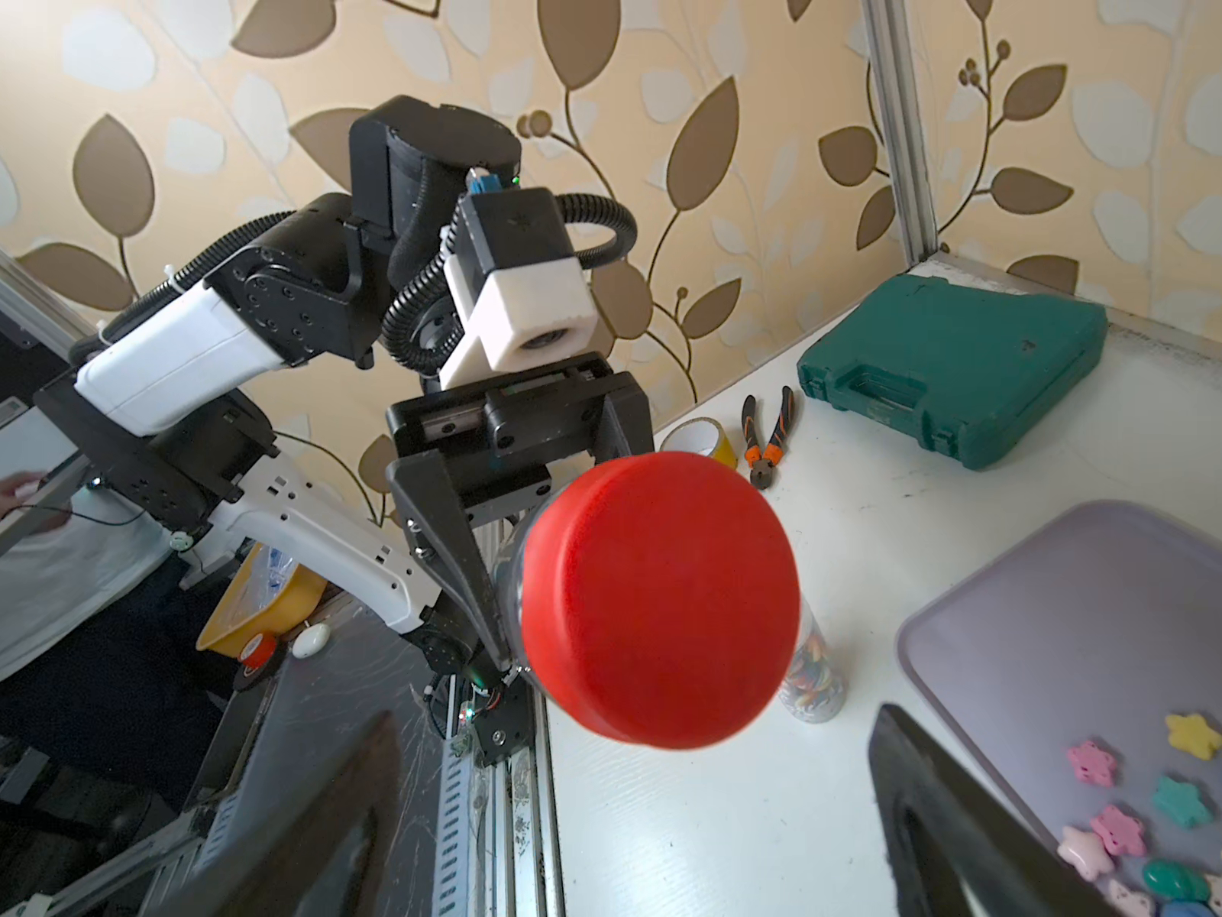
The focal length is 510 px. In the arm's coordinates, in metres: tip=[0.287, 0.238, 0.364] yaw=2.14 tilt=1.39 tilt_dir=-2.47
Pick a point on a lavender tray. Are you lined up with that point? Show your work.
Lavender tray: pixel (1114, 620)
Going straight down, the gripper lands: below the image
Offset right in the image ~ 0.206 m
Offset up in the image ~ 0.170 m
Image right, in the arm's axes = (cos(yaw), sin(yaw)) = (cos(2.14), sin(2.14)) = (-0.539, 0.842)
Image up, in the arm's axes = (-sin(yaw), cos(yaw)) = (-0.842, -0.539)
Move = offset right * image right + offset up * image up = 0.206 * (-0.539, 0.842) + 0.170 * (-0.842, -0.539) = (-0.254, 0.082) m
Target = tip + move = (0.287, 0.238) + (-0.254, 0.082) = (0.033, 0.320) m
Distance to move = sqrt((-0.254)**2 + 0.082**2) = 0.267 m
Lined up (within 0.02 m)? 0.267 >= 0.02, so no
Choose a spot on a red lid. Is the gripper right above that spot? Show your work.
Red lid: pixel (657, 598)
Going straight down, the gripper lands: below the image
Offset right in the image ~ 0.010 m
Offset up in the image ~ 0.025 m
Image right, in the arm's axes = (cos(yaw), sin(yaw)) = (cos(2.14), sin(2.14)) = (-0.539, 0.842)
Image up, in the arm's axes = (-sin(yaw), cos(yaw)) = (-0.842, -0.539)
Move = offset right * image right + offset up * image up = 0.010 * (-0.539, 0.842) + 0.025 * (-0.842, -0.539) = (-0.026, -0.005) m
Target = tip + move = (0.287, 0.238) + (-0.026, -0.005) = (0.261, 0.233) m
Distance to move = sqrt((-0.026)**2 + (-0.005)**2) = 0.026 m
Lined up (within 0.02 m)? 0.026 >= 0.02, so no
